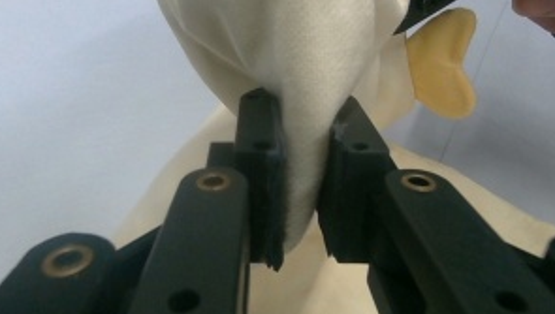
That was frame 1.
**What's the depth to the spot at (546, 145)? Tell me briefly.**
11.1 in, roughly.

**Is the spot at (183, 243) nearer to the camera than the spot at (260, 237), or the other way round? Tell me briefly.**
Looks like the spot at (183, 243).

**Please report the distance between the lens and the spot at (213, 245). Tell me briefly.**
Depth: 2.5 in.

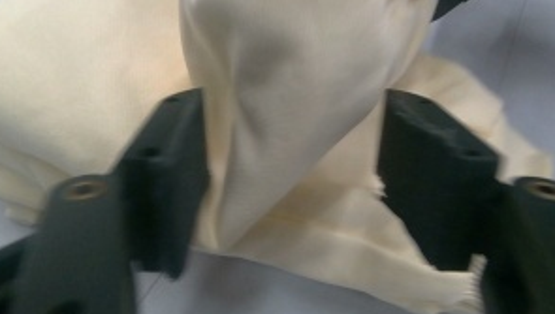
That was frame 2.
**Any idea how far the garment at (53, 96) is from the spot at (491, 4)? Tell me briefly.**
Looks like 11.0 in.

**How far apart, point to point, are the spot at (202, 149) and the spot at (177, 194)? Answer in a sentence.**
I'd say 0.9 in.

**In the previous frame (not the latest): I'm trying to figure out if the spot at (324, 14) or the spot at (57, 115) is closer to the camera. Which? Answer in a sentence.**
That would be the spot at (324, 14).

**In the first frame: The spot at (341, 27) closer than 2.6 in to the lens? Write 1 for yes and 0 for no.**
0

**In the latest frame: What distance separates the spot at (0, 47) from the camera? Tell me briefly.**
Depth: 4.4 in.

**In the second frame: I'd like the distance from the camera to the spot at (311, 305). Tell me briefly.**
Estimated at 5.8 in.

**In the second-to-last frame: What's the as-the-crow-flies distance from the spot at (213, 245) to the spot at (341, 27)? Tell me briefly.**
approx 2.2 in

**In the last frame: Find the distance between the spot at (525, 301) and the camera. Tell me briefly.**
2.6 in, roughly.

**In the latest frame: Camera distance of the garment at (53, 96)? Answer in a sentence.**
It's 4.3 in away.

